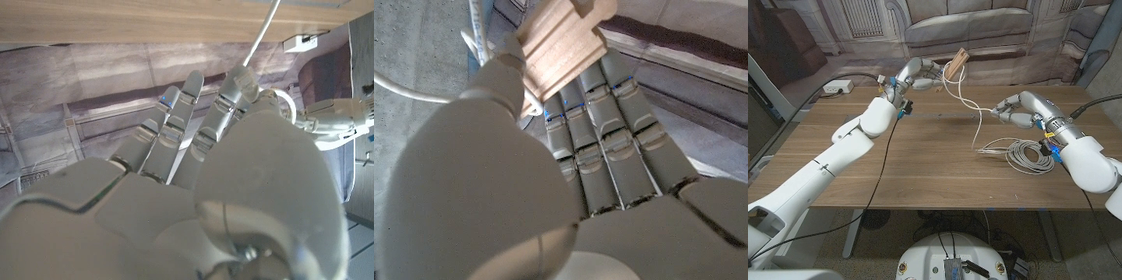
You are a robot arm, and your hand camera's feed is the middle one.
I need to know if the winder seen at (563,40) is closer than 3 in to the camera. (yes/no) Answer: no
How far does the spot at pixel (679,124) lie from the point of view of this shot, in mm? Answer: 425 mm
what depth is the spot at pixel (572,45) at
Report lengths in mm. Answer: 122 mm
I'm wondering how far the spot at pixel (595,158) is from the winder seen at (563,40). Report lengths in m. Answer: 0.061 m
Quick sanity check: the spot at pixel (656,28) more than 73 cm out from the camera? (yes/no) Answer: no
